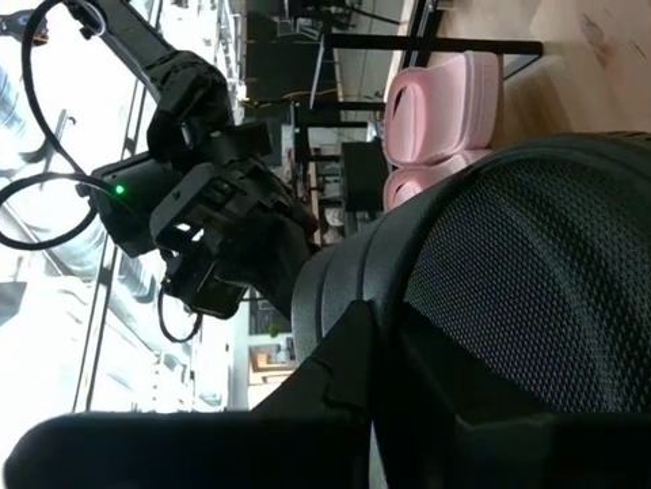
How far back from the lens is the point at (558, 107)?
Estimated at 34.9 cm.
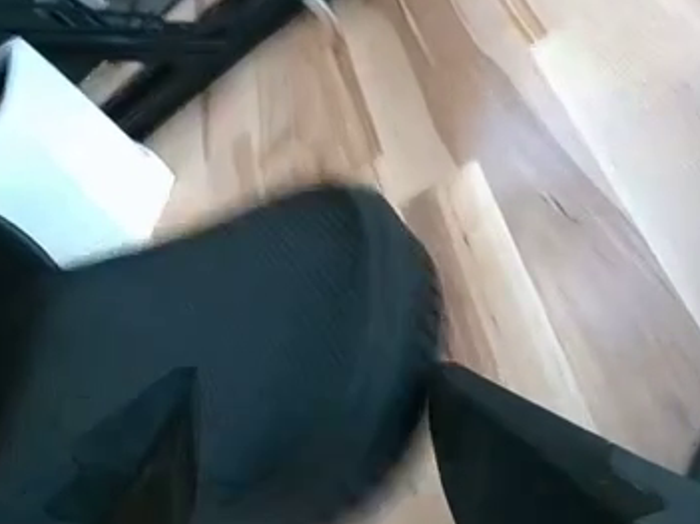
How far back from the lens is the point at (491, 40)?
Estimated at 36.4 cm.
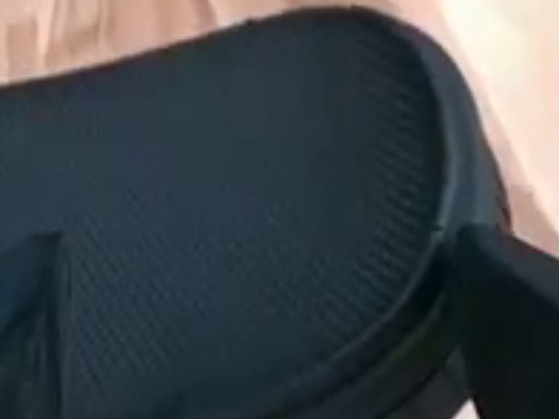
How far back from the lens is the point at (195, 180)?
Estimated at 14.4 cm.
